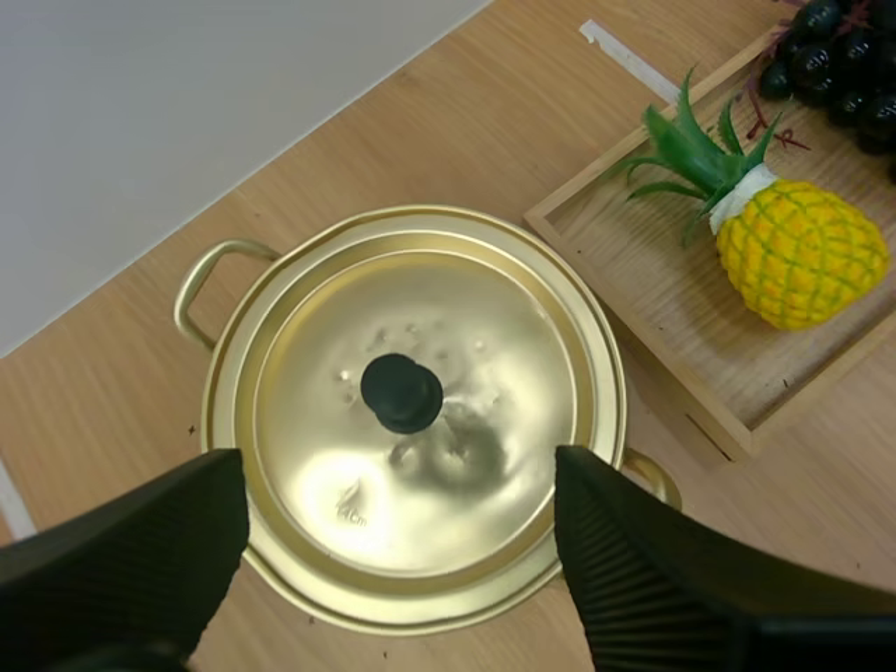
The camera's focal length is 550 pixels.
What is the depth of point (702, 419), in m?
0.263
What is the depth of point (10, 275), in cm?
29.4
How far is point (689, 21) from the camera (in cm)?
34.4
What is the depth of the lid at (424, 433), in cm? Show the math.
True span ≈ 16.9 cm
Edge pixels: (346, 220), (492, 617)
Span in the image = √((492 - 346)² + (617 - 220)²) = 423 px
Depth = focal length · true span / span in the image = 550 · 16.9 / 423 = 22.0 cm
